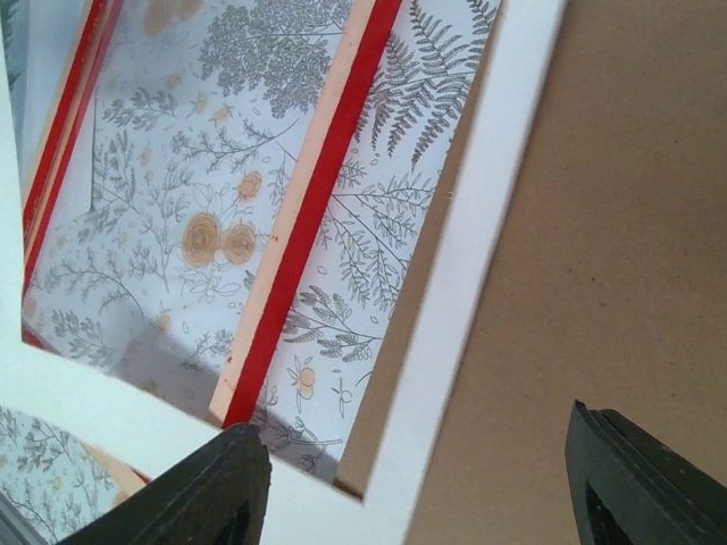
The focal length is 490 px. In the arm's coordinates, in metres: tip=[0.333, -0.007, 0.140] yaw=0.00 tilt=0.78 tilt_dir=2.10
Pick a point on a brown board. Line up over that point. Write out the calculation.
Brown board: at (684, 301)
Spot straight below the gripper: (557, 413)
Error right in the image ≈ 0.052 m
Error up in the image ≈ 0.044 m
Image right, in the arm's axes = (cos(yaw), sin(yaw)) = (cos(0.00), sin(0.00)) = (1.000, 0.000)
Image up, in the arm's axes = (-sin(yaw), cos(yaw)) = (0.000, 1.000)
Move = error right * image right + error up * image up = 0.052 * (1.000, 0.000) + 0.044 * (0.000, 1.000) = (0.052, 0.044) m
Goal = tip + move = (0.333, -0.007) + (0.052, 0.044) = (0.385, 0.037) m
Length of the move = sqrt(0.052^2 + 0.044^2) = 0.068 m
Already lined up (within 0.02 m)? 0.068 >= 0.02, so no
